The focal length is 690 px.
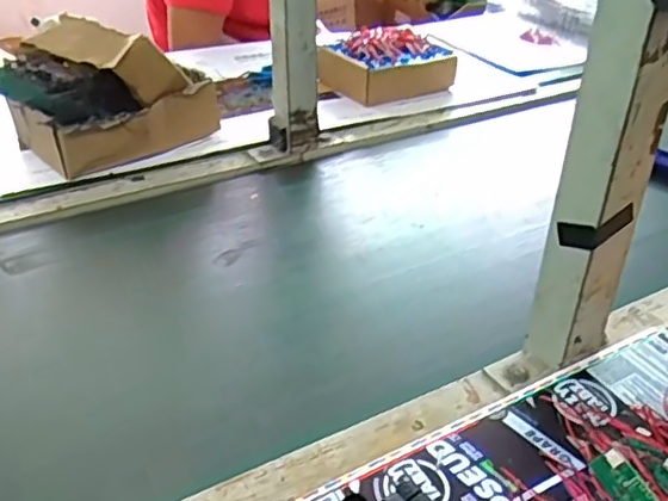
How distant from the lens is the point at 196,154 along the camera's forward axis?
84.4 centimetres

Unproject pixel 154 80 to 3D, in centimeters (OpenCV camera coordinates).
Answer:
(-20.8, -19.6, 80.3)

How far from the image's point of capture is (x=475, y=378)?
1.744 feet

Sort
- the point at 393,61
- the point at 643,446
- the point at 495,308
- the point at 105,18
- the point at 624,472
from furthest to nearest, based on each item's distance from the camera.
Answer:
1. the point at 105,18
2. the point at 393,61
3. the point at 495,308
4. the point at 643,446
5. the point at 624,472

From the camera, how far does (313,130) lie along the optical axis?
861 mm

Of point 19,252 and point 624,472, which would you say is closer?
point 624,472

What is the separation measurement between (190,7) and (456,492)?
3.287 ft

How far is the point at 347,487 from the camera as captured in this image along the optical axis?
16.92 inches

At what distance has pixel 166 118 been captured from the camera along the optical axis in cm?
82.4

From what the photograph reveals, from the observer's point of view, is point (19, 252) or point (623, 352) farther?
point (19, 252)

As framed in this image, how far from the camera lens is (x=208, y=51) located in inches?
44.86

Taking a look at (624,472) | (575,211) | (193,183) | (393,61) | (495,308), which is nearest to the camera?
(624,472)

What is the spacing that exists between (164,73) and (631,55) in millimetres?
555

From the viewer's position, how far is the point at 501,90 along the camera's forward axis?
1.086m

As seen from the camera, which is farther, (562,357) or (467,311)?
(467,311)

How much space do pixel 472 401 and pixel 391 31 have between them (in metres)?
0.705

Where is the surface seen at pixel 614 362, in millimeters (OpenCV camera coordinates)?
(212, 84, 525)

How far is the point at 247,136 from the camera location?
87.6 centimetres

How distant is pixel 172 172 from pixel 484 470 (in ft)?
1.717

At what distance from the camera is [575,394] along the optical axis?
0.496 m

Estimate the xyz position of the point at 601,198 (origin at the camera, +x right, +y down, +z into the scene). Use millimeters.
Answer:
(172, -33, 447)

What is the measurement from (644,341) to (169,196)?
0.502 metres

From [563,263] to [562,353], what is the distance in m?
0.074
